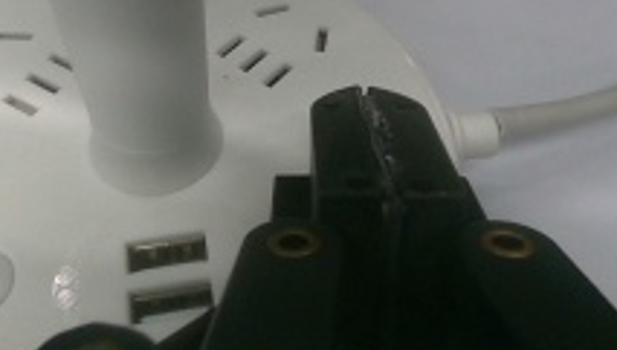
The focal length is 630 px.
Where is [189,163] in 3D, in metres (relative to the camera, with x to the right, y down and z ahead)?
(-0.021, -0.002, 0.112)

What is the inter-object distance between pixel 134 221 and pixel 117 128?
0.017m

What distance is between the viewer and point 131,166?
0.360 ft

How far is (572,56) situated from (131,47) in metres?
0.143

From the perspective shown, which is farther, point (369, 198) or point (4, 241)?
point (4, 241)

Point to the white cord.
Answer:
(586, 102)

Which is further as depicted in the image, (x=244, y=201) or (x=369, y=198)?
(x=244, y=201)

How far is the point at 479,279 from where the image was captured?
0.222 ft

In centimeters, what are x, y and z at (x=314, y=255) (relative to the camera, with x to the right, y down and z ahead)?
(0.1, 0.9, 7.0)

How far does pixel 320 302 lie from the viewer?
2.50 inches

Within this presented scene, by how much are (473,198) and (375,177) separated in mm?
13

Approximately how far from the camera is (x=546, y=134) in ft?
0.545

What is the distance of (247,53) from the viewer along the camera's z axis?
5.27 inches

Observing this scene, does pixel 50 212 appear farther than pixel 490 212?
No

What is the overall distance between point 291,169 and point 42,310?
0.153 ft

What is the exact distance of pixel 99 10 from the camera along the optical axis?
0.080 meters

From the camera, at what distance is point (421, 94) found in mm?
132

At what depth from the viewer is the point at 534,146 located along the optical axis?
0.164 meters
